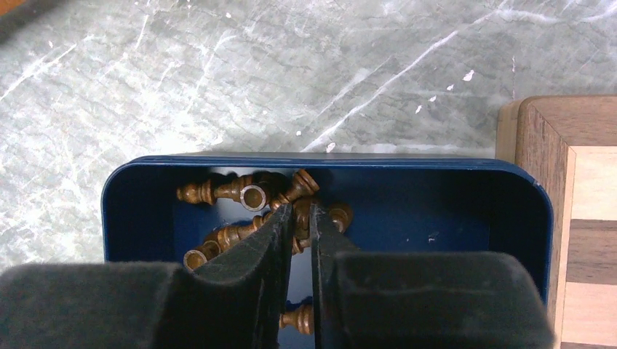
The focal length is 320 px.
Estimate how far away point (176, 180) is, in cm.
18.2
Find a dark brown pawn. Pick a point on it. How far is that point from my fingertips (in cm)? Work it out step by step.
Where the fingertips would meet: at (302, 212), depth ≈ 14.9 cm
Dark brown pawn: at (305, 187), depth ≈ 16.5 cm
Ahead = object depth - fingertip depth = 16.5 - 14.9 = 1.6 cm
Right of the fingertips ≈ 0.1 cm
Down from the fingertips ≈ -1.1 cm
Total distance = √(ahead² + right² + down²) = √(1.6² + 0.1² + (-1.1)²) = 1.9 cm
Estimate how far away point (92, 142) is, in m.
0.201
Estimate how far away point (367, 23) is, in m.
0.170
